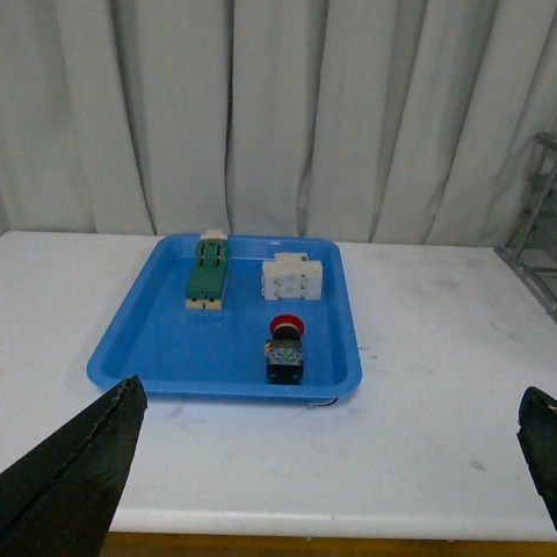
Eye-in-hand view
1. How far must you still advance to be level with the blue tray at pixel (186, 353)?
324 mm
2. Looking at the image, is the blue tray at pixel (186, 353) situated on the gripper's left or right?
left
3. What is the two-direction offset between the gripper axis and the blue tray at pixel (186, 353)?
left: 114 mm, down: 247 mm
